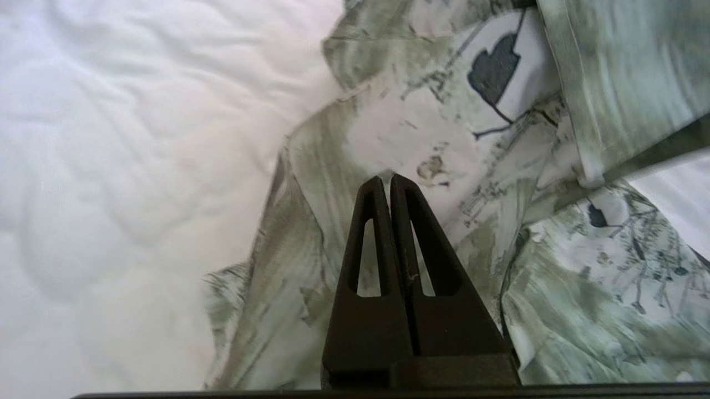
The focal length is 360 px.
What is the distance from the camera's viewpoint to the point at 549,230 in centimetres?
31.2

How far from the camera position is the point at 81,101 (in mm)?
303

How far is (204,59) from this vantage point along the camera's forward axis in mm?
328

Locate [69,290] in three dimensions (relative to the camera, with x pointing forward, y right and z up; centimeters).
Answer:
(26.2, -20.9, -6.3)

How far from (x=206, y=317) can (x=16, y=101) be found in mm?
245

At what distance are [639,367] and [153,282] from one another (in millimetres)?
382

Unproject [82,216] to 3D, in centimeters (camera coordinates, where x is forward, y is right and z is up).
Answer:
(27.7, -21.0, -1.0)

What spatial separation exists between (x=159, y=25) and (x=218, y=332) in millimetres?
284

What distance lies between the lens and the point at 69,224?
275mm

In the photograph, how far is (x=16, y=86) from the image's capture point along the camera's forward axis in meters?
0.306

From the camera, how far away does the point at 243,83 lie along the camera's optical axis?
324 millimetres

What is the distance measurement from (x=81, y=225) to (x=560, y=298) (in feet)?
1.259

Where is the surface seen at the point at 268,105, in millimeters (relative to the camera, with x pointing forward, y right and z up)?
(320, -77, 87)

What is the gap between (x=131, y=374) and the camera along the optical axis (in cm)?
25.0

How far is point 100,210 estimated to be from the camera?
10.94 inches

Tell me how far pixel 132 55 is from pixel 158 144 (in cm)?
9.4

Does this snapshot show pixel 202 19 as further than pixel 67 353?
Yes

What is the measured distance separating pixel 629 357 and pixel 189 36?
0.468 metres

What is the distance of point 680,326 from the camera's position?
0.950ft
